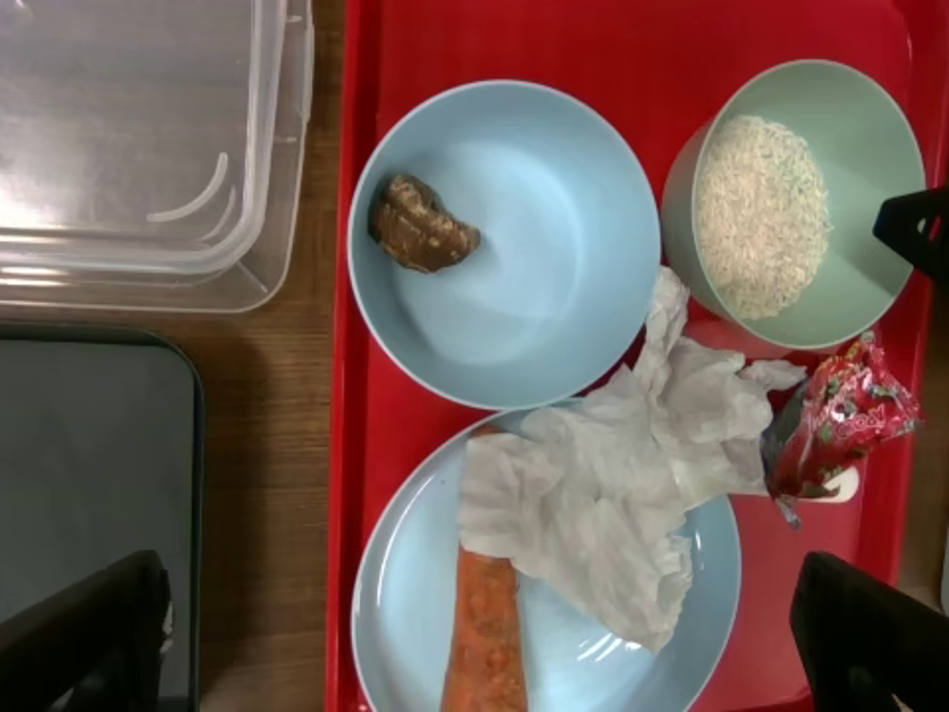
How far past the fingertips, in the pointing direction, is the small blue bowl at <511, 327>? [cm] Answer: Still 19.0cm.
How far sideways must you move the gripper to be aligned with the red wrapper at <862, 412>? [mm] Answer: For the red wrapper at <862, 412>: 197mm right.
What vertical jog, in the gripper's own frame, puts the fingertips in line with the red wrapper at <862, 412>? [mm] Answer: It's 100mm down.
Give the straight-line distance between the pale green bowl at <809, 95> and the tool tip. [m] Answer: Approximately 0.281m.
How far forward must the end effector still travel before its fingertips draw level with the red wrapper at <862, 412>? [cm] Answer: 21.7cm ahead.
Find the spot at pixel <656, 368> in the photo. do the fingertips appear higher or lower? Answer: In the photo, the fingertips appear lower than the spot at pixel <656, 368>.
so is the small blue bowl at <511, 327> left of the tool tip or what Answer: no
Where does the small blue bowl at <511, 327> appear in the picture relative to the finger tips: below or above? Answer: In the picture, the small blue bowl at <511, 327> is above the finger tips.
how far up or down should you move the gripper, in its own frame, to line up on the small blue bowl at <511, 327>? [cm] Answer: Move the gripper 4.1cm down.
